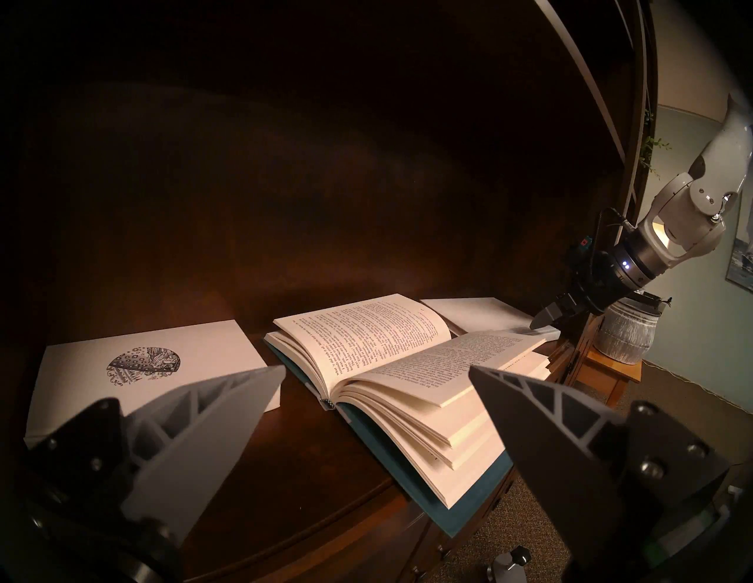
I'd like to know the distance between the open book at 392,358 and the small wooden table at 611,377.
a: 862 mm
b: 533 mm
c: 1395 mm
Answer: c
